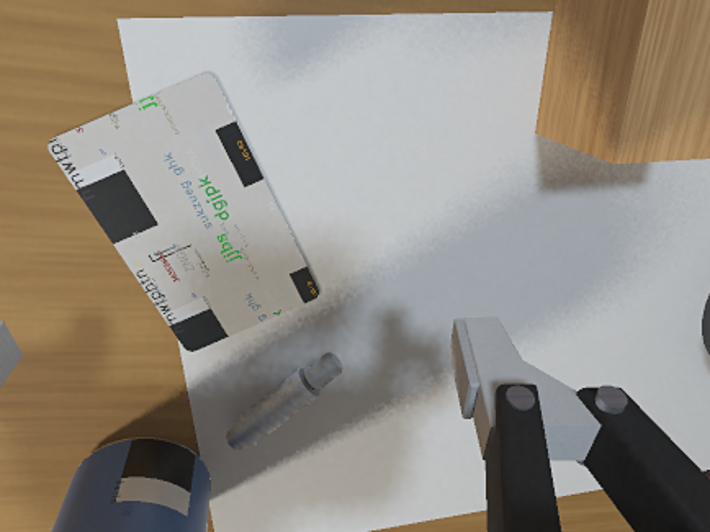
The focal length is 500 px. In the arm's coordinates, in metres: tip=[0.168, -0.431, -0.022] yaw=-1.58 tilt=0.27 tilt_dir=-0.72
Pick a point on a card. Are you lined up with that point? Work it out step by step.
Card: at (188, 211)
Where the gripper would land: (240, 219)
Error right in the picture ~ -0.016 m
Error up in the picture ~ 0.004 m
Picture right, in the arm's axes = (cos(yaw), sin(yaw)) = (cos(-1.58), sin(-1.58)) = (-0.009, -1.000)
Picture up, in the arm's axes = (-sin(yaw), cos(yaw)) = (1.000, -0.009)
Move = error right * picture right + error up * picture up = -0.016 * (-0.009, -1.000) + 0.004 * (1.000, -0.009) = (0.004, 0.016) m
Target = tip + move = (0.168, -0.431) + (0.004, 0.016) = (0.172, -0.415) m
Distance to move = sqrt(0.004**2 + 0.016**2) = 0.016 m
Lined up (within 0.02 m)? 0.016 < 0.02, so yes
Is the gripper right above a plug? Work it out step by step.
Plug: at (282, 403)
Where the gripper would land: (240, 219)
Error right in the picture ~ 0.009 m
Error up in the picture ~ -0.071 m
Picture right, in the arm's axes = (cos(yaw), sin(yaw)) = (cos(-1.58), sin(-1.58)) = (-0.009, -1.000)
Picture up, in the arm's axes = (-sin(yaw), cos(yaw)) = (1.000, -0.009)
Move = error right * picture right + error up * picture up = 0.009 * (-0.009, -1.000) + (-0.071) * (1.000, -0.009) = (-0.071, -0.008) m
Target = tip + move = (0.168, -0.431) + (-0.071, -0.008) = (0.097, -0.439) m
Distance to move = sqrt((-0.071)**2 + (-0.008)**2) = 0.071 m
Lined up (within 0.02 m)? 0.071 >= 0.02, so no
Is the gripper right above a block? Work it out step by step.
Block: at (661, 72)
Where the gripper would land: (240, 219)
Error right in the picture ~ 0.113 m
Error up in the picture ~ 0.048 m
Picture right, in the arm's axes = (cos(yaw), sin(yaw)) = (cos(-1.58), sin(-1.58)) = (-0.009, -1.000)
Picture up, in the arm's axes = (-sin(yaw), cos(yaw)) = (1.000, -0.009)
Move = error right * picture right + error up * picture up = 0.113 * (-0.009, -1.000) + 0.048 * (1.000, -0.009) = (0.047, -0.113) m
Target = tip + move = (0.168, -0.431) + (0.047, -0.113) = (0.215, -0.544) m
Distance to move = sqrt(0.047**2 + (-0.113)**2) = 0.122 m
Lined up (within 0.02 m)? 0.122 >= 0.02, so no
